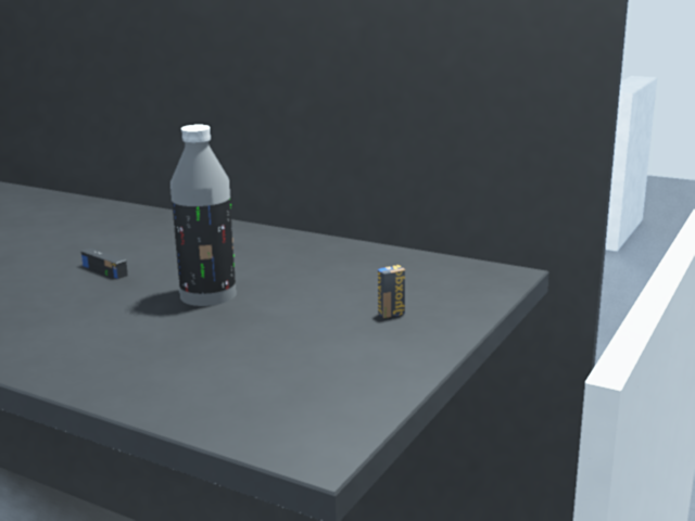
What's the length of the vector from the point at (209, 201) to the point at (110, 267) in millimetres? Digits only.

207

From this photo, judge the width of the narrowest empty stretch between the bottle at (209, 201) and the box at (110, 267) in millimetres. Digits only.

99

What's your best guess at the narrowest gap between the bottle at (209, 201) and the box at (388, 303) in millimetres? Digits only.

176

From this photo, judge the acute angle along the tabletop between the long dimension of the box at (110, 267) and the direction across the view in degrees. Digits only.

40

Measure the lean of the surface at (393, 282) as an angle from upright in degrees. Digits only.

0

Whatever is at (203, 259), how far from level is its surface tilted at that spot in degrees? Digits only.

90

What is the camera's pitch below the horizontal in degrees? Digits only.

20

